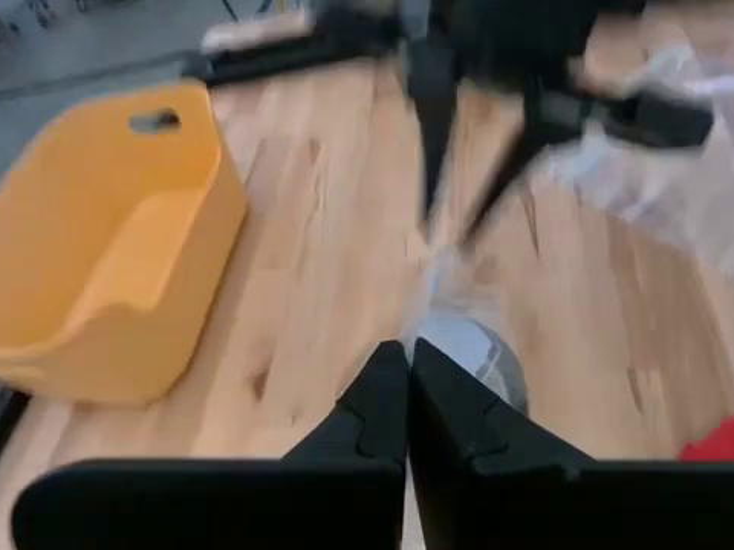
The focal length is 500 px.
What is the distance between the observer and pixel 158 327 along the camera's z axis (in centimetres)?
35.1

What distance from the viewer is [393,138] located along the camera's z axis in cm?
50.9

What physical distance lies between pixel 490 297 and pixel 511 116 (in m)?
0.21

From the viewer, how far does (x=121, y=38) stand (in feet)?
10.21

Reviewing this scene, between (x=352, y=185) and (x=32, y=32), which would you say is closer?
(x=352, y=185)

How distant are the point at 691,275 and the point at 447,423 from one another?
1.118 ft

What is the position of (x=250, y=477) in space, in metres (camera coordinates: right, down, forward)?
(-0.008, 0.014, 0.034)

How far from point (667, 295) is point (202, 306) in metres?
0.35

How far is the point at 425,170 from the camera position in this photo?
9.94 inches

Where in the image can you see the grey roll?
[471,355]

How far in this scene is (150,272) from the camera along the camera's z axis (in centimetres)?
47.4

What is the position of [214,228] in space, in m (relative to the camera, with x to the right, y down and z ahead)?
(-0.132, -0.040, 0.427)

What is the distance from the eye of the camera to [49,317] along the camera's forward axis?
44.2 centimetres

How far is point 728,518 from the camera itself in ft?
0.12

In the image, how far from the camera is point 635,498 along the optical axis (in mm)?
35

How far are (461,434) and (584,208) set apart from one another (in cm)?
37.4

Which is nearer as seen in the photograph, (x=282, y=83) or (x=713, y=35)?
(x=713, y=35)
